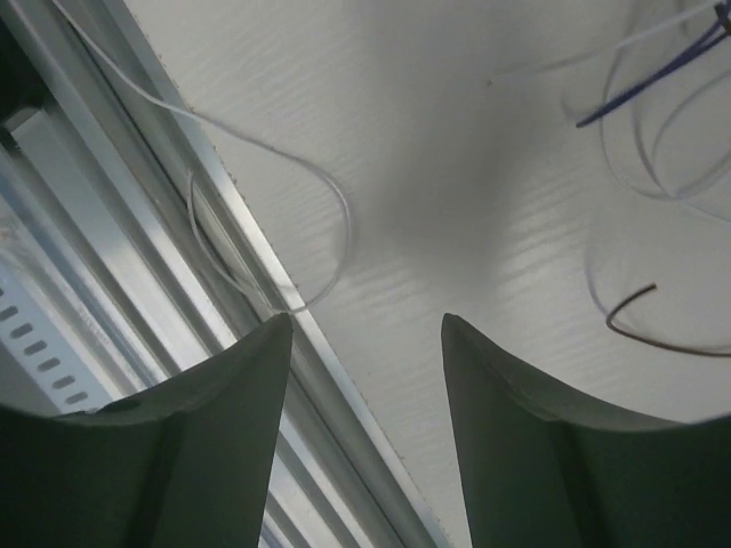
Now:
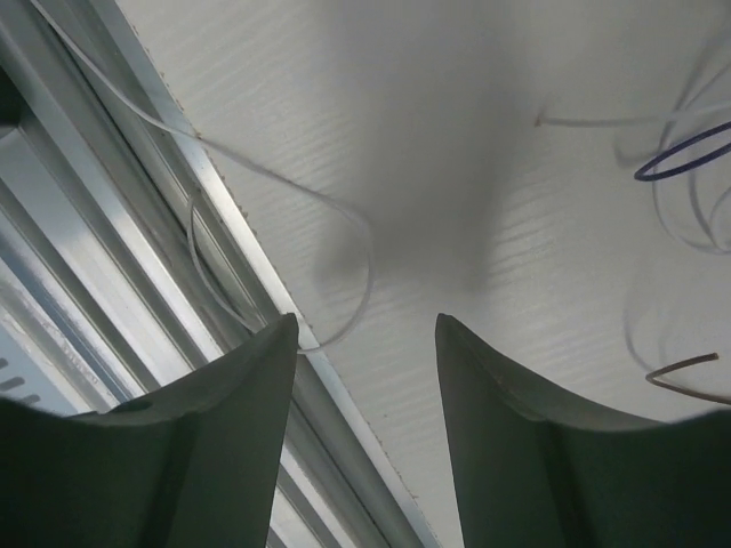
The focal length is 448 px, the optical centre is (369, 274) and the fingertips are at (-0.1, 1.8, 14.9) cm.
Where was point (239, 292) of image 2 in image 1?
[234, 260]
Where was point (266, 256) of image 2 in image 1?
[255, 221]
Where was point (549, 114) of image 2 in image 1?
[500, 73]
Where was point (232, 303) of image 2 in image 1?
[228, 269]
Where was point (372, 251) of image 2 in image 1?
[353, 214]
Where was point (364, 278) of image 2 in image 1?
[344, 240]
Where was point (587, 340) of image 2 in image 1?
[554, 292]
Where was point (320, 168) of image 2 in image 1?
[300, 134]
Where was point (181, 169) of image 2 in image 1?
[181, 146]
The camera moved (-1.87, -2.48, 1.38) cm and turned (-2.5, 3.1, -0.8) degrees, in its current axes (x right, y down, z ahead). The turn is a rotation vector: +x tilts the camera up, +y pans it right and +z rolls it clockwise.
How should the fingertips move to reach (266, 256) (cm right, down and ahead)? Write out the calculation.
Same point in image 1: (255, 221)
Lens distortion: small
With the camera's turn undone = (255, 221) rotated by (2.5, -3.1, 0.8) degrees = (229, 198)
Disparity in y = 198 - 256 = -58 px
Pixels from centre = 198 - 274 = -76 px
Depth = (focal length × move down - pixels from centre × move ahead) / disparity = (448 × (-2.48) - (-76) × 1.38) / (-58) = (-1111.04 - (-104.88)) / (-58) = -1006.16 / (-58) = 17.3 cm
Right of the camera = (x - centre x) × depth / focal length = (266 - 369) × 17.3 / 448 = -4.0 cm
Down from the camera = (y - centre y) × depth / focal length = (256 - 274) × 17.3 / 448 = -0.7 cm
From the fingertips = (right, down, depth) - fingertips = (-4.0, -0.7, 17.3) - (-0.1, 1.8, 14.9) = (-3.9, -2.5, 2.4) cm
Between the fingers? no
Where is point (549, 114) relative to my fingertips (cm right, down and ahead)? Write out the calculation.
Same point in image 1: (500, 73)
Lens distortion: small
With the camera's turn undone = (500, 73) rotated by (2.5, -3.1, 0.8) degrees = (479, 54)
Disparity in x = 479 - 549 = -70 px
Pixels from centre = 479 - 369 = 110 px
Depth = (focal length × move right - pixels from centre × move ahead) / disparity = (448 × (-1.87) - 110 × 1.38) / (-70) = (-837.76 - 151.8) / (-70) = -989.56 / (-70) = 14.1 cm
Right of the camera = (x - centre x) × depth / focal length = (549 - 369) × 14.1 / 448 = 5.7 cm
Down from the camera = (y - centre y) × depth / focal length = (114 - 274) × 14.1 / 448 = -5.0 cm
From the fingertips = (right, down, depth) - fingertips = (5.7, -5.0, 14.1) - (-0.1, 1.8, 14.9) = (5.8, -6.8, -0.8) cm
Between the fingers? no
